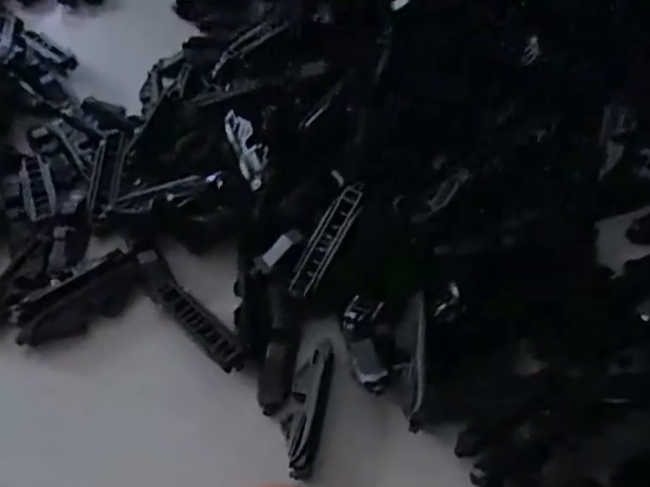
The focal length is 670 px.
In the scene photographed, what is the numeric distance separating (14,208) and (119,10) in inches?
11.17

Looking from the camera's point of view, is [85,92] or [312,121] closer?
[312,121]

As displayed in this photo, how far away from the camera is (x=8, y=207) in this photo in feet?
1.472

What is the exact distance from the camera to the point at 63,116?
51.9 centimetres

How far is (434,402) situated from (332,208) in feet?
0.430

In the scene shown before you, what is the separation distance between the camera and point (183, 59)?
578 millimetres

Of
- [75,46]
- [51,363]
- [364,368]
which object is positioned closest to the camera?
[364,368]

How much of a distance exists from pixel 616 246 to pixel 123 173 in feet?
1.127

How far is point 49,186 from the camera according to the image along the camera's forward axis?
0.468 meters

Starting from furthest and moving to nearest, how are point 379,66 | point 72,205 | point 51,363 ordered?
1. point 379,66
2. point 72,205
3. point 51,363

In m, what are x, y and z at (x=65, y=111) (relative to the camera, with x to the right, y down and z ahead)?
(-0.204, -0.103, 0.524)

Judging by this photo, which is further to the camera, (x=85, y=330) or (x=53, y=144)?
(x=53, y=144)

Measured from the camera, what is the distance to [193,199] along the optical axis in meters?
0.447

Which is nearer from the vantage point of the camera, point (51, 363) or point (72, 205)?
point (51, 363)

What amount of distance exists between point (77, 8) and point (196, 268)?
357mm

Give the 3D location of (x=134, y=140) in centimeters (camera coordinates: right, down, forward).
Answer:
(-13.9, -7.5, 48.6)

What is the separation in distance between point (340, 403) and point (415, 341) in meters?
0.055

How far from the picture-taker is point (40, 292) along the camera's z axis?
1.375ft

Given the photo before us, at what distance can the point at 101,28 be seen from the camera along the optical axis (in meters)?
0.621

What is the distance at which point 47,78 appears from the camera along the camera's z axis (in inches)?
21.58

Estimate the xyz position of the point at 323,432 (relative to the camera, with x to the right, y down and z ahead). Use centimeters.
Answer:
(-0.1, 10.6, 37.6)

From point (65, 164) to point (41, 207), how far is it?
1.79 inches

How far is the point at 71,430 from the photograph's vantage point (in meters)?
0.402
